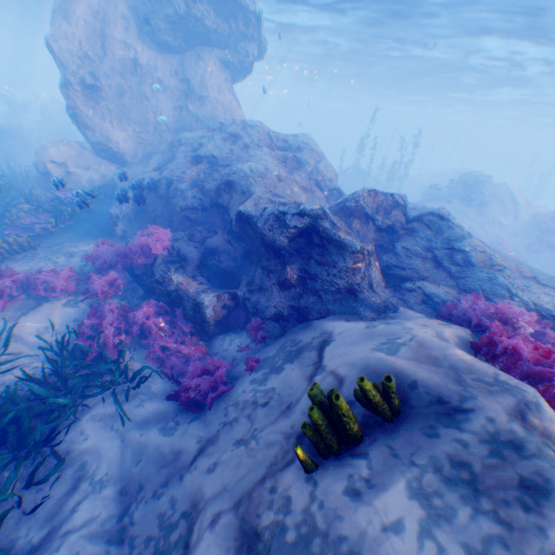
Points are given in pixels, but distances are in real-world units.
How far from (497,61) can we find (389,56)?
8.43 m

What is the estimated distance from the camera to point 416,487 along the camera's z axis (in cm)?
233

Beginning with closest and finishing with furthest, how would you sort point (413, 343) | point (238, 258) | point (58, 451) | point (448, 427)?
point (448, 427)
point (413, 343)
point (58, 451)
point (238, 258)

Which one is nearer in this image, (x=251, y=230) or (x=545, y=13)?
(x=251, y=230)

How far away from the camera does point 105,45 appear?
1356 cm

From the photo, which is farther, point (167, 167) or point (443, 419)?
point (167, 167)

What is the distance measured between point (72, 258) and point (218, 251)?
4888mm

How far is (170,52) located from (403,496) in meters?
19.9

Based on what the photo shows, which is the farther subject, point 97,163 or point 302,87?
point 302,87

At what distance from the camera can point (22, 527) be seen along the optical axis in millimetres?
3893

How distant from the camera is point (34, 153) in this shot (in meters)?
22.3

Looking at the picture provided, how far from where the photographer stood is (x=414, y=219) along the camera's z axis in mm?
8203

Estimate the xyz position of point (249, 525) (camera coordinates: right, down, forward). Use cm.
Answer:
(-31, 271, 302)

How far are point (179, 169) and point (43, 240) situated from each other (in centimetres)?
563

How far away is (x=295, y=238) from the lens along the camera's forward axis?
6.61 m

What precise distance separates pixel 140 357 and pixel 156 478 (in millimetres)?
2975

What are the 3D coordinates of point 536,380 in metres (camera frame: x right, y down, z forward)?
(2.88, 1.14, 3.09)

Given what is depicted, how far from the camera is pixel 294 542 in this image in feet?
8.45

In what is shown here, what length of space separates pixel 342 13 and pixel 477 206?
15965 millimetres

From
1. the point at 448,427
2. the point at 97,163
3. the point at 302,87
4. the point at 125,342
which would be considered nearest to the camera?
the point at 448,427

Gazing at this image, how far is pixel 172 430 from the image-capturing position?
5.06 metres

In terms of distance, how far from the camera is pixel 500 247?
685 inches

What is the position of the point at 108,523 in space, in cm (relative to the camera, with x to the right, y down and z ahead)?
(-247, 360, 407)
